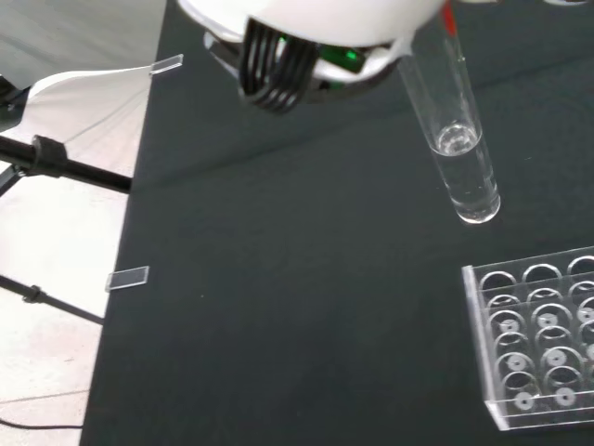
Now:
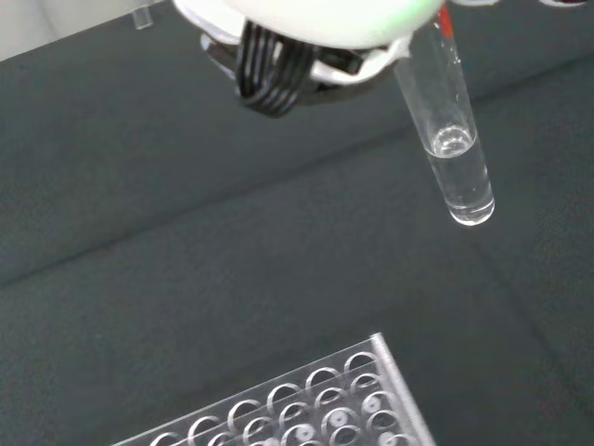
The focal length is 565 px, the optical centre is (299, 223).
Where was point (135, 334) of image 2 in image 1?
[574, 160]
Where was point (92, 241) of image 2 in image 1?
[514, 68]
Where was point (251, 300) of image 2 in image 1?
out of view
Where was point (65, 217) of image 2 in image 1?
[481, 45]
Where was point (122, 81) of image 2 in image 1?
out of view
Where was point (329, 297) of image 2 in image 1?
out of view
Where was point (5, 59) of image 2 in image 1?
out of view
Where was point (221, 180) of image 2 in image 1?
out of view
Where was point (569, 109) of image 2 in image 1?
out of view
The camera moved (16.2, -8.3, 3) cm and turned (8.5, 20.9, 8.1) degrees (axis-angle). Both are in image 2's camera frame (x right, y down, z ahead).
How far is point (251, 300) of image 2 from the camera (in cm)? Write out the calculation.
In image 1: out of view, so can't triangulate
Depth by eye ≈ 44.3 cm
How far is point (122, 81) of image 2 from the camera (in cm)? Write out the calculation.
In image 1: out of view, so can't triangulate
Depth by eye ≈ 62.2 cm
